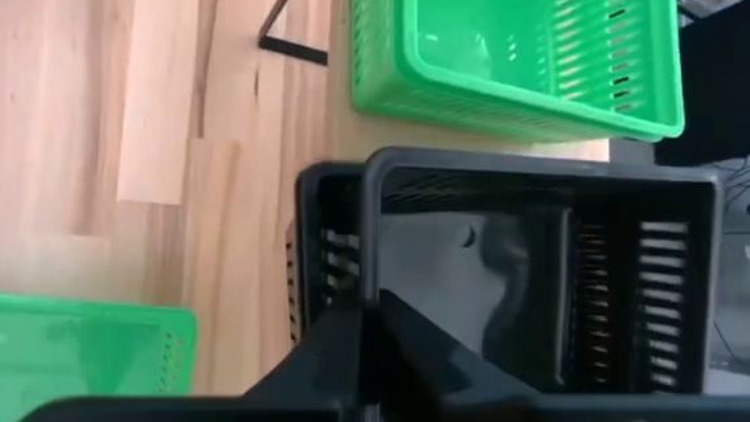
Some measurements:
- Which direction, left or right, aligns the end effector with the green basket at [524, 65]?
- Right, as far as I can tell.
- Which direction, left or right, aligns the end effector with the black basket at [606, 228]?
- Right, as far as I can tell.
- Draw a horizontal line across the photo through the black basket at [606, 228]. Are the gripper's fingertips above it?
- No.
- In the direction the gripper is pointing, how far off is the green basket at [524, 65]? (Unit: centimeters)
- 15.6 cm.
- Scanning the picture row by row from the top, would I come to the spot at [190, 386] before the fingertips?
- No.
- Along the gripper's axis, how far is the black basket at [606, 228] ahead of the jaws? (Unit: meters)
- 0.081 m along the approach axis.
